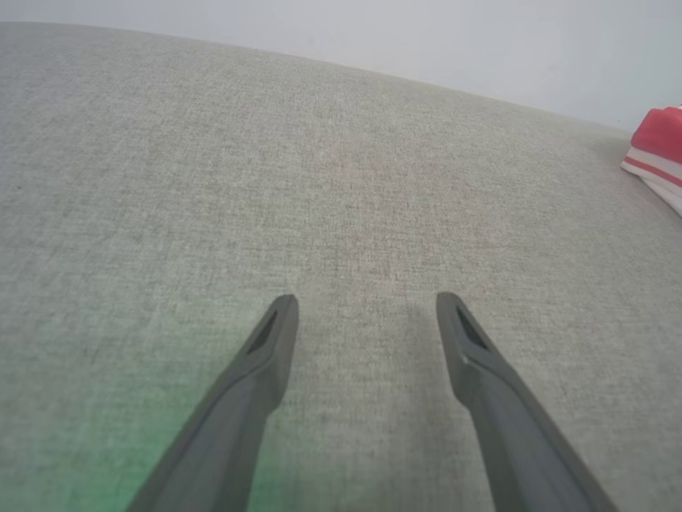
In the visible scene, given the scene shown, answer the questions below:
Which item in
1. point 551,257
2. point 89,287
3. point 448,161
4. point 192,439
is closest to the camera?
point 192,439

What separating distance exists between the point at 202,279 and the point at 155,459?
51 millimetres

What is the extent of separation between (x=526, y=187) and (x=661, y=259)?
0.074 m

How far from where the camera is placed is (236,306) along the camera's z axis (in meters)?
0.112

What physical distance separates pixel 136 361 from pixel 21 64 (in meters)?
0.219

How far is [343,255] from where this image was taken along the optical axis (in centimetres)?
13.0

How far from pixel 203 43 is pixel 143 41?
4.0 cm

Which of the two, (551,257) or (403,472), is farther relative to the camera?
(551,257)

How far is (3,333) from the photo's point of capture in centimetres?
9.9

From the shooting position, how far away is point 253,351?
0.264 feet

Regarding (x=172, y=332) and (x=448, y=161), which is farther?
(x=448, y=161)

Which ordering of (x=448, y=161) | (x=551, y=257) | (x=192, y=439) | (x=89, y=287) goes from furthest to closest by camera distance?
1. (x=448, y=161)
2. (x=551, y=257)
3. (x=89, y=287)
4. (x=192, y=439)

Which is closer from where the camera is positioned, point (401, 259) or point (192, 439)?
point (192, 439)

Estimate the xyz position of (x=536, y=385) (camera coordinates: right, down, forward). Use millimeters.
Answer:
(62, 41, 107)

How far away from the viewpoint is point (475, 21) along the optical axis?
1.393 feet

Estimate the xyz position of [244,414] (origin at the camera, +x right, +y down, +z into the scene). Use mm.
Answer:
(-18, 30, 68)

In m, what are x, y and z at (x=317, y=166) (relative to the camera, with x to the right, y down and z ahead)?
(-0.011, -0.042, 0.165)

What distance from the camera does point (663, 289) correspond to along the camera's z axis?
14.2cm

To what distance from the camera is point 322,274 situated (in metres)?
0.123

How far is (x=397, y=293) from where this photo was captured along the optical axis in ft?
0.400

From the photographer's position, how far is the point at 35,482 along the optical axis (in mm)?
81

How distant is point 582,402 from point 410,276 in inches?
2.70

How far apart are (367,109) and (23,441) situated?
0.683 ft
